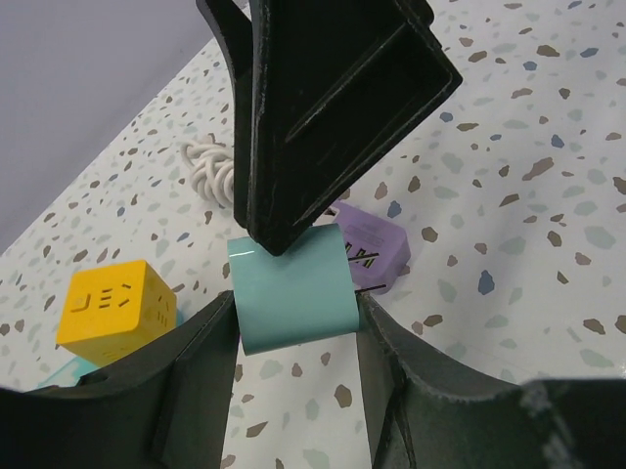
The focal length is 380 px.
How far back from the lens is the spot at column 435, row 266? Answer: 300 millimetres from the camera.
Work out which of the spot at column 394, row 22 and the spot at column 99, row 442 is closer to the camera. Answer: The spot at column 99, row 442 sits closer.
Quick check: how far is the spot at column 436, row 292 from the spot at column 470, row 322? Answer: I'd say 33 millimetres.
